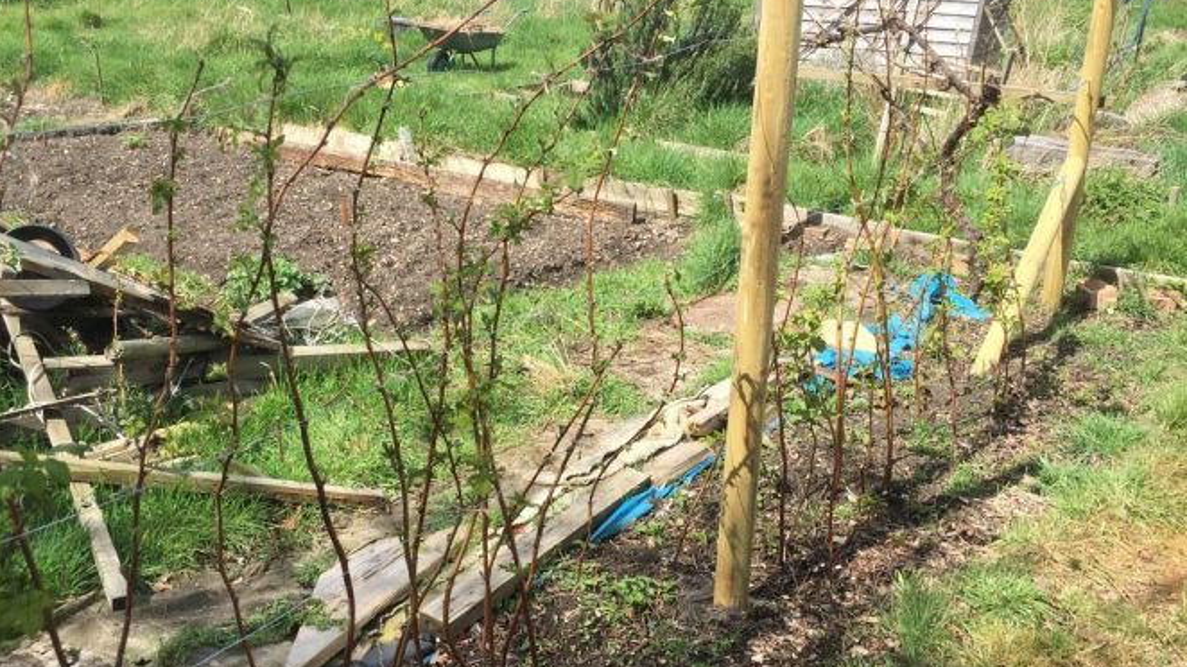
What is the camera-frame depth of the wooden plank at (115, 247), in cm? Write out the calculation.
Edge pixels: (90, 265), (135, 231)
Actual span across the view ≈ 35.5 cm
Apparent span = √((135 − 90)² + (265 − 231)²) = 56 px
Focal length ≈ 1070 px
Depth = focal length × actual span / apparent span = 1070 × 35.5 / 56 = 678.3 cm
